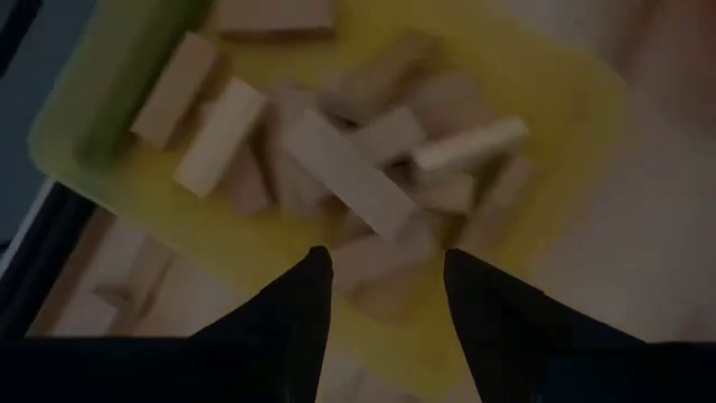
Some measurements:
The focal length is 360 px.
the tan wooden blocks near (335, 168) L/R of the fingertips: Left
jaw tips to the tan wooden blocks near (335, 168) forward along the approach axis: 8.4 centimeters
